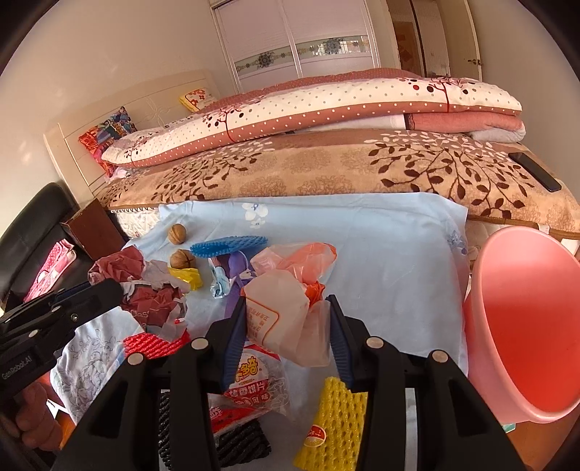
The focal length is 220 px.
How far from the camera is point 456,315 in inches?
5.77

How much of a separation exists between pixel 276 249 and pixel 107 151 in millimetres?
1411

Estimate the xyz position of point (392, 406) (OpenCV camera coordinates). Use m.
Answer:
(0.029, 0.045, 0.046)

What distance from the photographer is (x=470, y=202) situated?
263mm

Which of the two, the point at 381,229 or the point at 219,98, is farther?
the point at 219,98

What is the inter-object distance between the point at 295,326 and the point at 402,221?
21.8 centimetres

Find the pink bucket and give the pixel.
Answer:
(526, 326)

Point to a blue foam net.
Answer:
(228,246)

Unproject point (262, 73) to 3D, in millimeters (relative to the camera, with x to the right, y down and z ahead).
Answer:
(-305, -2077, 2084)

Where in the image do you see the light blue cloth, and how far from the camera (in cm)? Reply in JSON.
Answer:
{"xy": [392, 261], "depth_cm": 22.2}

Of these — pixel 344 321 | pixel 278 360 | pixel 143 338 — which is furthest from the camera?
pixel 143 338

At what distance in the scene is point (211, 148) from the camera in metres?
0.678

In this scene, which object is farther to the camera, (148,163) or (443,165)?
(148,163)

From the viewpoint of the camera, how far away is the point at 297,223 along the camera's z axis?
303 millimetres

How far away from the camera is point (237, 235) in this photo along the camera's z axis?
0.321 meters

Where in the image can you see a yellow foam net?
[334,424]

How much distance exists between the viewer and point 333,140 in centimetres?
46.7

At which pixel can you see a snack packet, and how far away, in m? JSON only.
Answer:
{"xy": [250, 384], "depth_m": 0.136}

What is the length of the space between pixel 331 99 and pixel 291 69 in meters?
2.236

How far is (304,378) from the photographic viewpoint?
0.158 meters

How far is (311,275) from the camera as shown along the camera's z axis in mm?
120

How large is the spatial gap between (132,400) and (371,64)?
2653 mm
